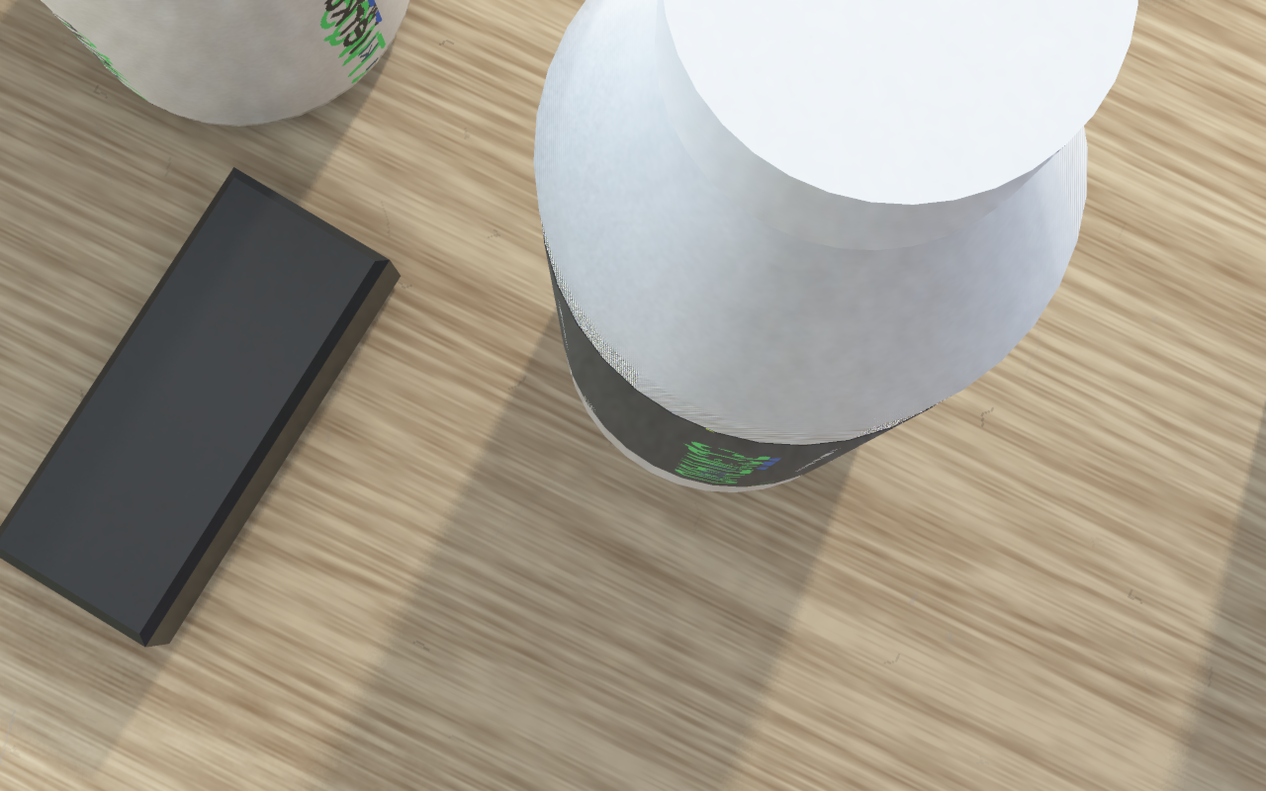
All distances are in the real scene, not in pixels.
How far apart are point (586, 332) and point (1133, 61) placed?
0.131 metres

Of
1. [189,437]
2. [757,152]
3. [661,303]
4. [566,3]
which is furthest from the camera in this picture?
[566,3]

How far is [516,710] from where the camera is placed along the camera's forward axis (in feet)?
0.726

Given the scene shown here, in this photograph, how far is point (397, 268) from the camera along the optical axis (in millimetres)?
229

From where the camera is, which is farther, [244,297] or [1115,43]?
[244,297]

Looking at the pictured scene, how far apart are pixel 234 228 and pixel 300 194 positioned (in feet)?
0.059

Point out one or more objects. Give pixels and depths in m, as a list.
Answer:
- bottle [807,213]: 0.098 m

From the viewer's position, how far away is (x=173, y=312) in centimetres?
21.3

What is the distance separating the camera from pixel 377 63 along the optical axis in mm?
233

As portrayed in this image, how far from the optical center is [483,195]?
0.231 m

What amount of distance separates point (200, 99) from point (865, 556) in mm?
117

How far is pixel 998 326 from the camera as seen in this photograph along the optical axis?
0.127 meters

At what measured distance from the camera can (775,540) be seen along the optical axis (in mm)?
225

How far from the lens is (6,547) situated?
0.685ft

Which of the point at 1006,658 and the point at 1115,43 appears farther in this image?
the point at 1006,658

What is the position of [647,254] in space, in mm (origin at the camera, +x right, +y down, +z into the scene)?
(1, -11, 121)

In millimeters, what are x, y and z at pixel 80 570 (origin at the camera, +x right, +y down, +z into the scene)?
(-76, 24, 209)

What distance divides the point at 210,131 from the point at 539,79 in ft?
0.168
